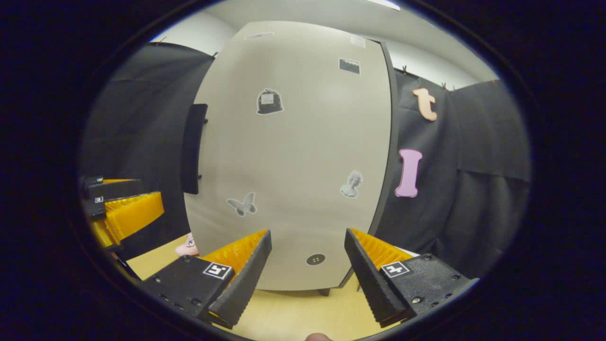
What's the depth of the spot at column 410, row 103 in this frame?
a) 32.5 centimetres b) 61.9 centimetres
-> b) 61.9 centimetres
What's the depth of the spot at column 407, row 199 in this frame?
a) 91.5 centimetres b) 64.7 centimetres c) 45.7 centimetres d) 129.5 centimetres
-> b) 64.7 centimetres
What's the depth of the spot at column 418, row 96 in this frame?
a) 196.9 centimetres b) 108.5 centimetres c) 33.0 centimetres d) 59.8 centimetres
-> d) 59.8 centimetres
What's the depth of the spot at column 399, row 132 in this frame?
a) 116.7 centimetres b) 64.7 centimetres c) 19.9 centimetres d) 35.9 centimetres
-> b) 64.7 centimetres
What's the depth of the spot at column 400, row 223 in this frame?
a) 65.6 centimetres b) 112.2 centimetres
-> a) 65.6 centimetres
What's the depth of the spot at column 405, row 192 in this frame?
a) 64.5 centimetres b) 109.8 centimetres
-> a) 64.5 centimetres
